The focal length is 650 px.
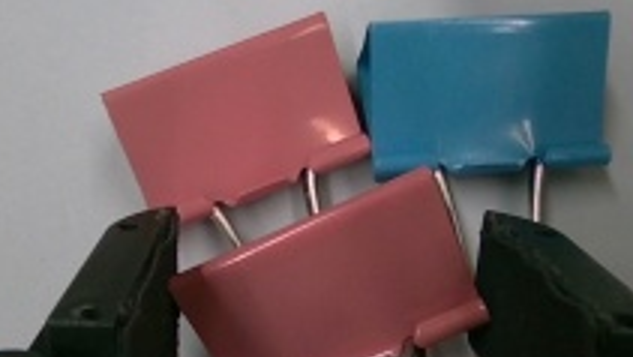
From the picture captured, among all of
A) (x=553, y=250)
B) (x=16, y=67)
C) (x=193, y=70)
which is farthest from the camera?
(x=16, y=67)

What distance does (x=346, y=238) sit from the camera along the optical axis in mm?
83

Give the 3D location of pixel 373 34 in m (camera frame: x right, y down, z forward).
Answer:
(0.009, -0.024, 0.111)

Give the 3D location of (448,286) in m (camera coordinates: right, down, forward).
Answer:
(0.017, 0.014, 0.086)

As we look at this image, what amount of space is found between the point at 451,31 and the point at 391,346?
5.4 cm

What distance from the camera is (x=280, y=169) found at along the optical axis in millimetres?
115

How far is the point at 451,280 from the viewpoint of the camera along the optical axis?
86 mm

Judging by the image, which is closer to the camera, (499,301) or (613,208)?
(499,301)

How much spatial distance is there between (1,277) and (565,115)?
0.106 m

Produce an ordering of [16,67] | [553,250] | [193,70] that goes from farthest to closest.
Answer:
[16,67]
[193,70]
[553,250]

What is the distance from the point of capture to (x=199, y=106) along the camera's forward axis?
0.110 m

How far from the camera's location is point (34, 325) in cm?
11.4

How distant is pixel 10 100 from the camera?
12.9cm

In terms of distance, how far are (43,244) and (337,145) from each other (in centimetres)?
5.8

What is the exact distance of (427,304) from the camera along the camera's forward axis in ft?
0.285

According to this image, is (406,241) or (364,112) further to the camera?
(364,112)

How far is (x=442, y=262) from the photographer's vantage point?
0.281 feet

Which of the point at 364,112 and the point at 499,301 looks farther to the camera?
the point at 364,112

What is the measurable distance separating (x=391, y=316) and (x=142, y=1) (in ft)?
0.295

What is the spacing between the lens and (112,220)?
12.1 centimetres

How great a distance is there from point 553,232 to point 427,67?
0.119ft

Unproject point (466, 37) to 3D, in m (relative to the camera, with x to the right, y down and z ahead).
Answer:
(0.025, -0.024, 0.113)

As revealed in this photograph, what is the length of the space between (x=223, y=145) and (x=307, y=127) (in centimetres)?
1.5
